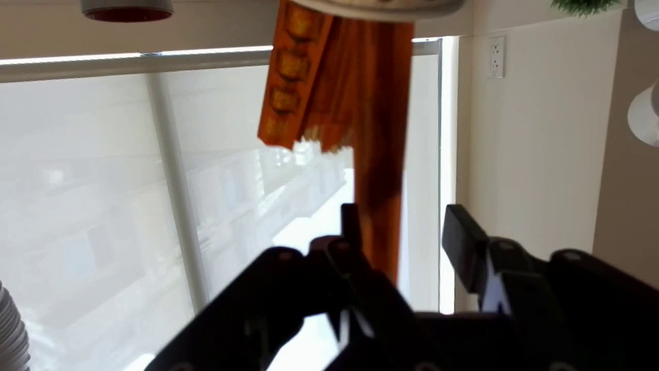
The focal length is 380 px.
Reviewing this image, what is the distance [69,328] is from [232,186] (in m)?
0.58

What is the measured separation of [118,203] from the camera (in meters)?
1.00

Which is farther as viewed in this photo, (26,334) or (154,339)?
(154,339)

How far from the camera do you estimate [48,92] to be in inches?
34.61

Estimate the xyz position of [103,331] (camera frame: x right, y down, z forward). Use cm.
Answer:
(-65.3, 41.1, 107.8)

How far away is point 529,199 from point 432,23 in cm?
57.8

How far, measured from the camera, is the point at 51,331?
1.02 m

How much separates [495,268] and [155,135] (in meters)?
1.03

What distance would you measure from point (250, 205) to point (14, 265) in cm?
59.8

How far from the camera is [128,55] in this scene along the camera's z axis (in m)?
0.89

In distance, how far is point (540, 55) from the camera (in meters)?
0.94

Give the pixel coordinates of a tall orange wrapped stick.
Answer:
[380,180]

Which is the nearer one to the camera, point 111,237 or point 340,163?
point 111,237

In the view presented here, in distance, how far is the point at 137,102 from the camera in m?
0.95

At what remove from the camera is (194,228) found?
1.10 m

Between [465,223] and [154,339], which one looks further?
[154,339]

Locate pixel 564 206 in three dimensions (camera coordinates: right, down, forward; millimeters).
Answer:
(596, 50, 971)

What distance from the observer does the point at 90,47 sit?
84.0 cm
